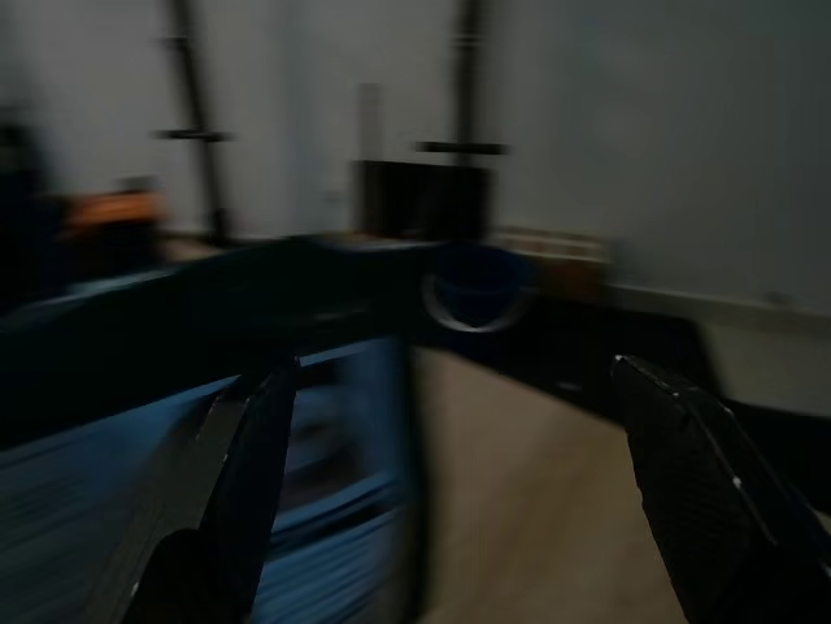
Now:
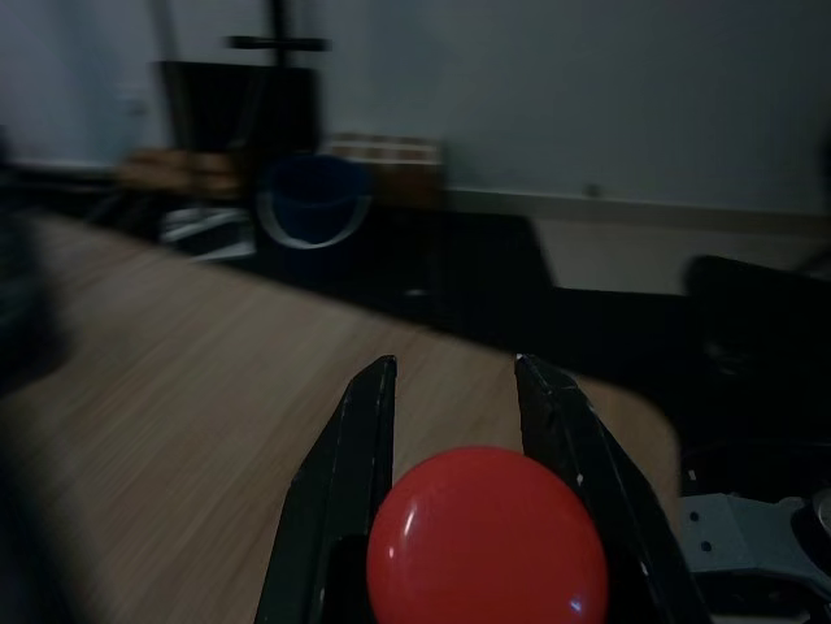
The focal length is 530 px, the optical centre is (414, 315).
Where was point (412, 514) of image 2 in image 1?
moved
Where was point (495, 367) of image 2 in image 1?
hidden
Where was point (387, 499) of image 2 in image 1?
on the gripper
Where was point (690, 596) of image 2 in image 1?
on the gripper
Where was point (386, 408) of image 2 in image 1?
on the gripper
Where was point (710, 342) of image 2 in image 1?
out of view
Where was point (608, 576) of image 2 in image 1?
on the gripper
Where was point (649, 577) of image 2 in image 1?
on the gripper
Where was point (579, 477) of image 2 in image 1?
on the gripper
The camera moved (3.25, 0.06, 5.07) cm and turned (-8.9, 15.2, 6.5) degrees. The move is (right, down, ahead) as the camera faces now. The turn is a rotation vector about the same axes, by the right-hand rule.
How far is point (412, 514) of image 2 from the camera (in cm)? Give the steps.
In image 1: it moved, so can't triangulate
Depth by eye ≈ 6.0 cm
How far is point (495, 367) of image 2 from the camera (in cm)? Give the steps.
In image 1: hidden, so can't triangulate
Depth by eye ≈ 29.6 cm
